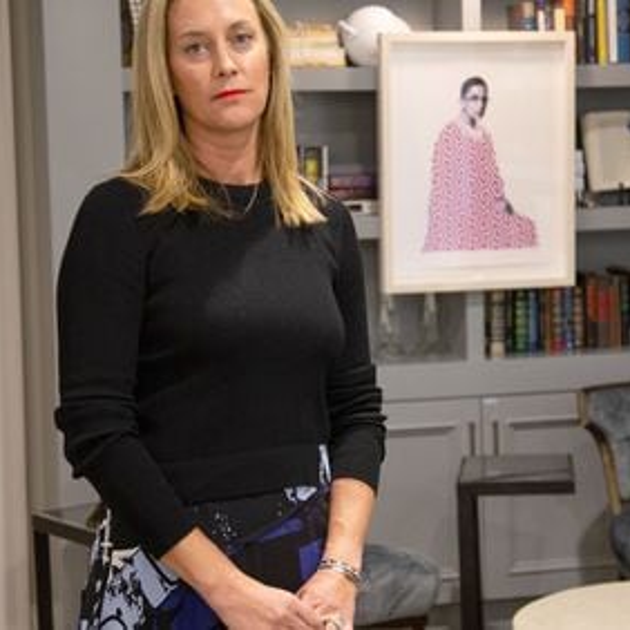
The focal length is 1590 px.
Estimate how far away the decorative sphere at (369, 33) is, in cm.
425.8
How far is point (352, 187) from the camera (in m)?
4.348
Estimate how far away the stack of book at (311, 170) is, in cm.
429.7
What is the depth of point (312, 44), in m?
4.258
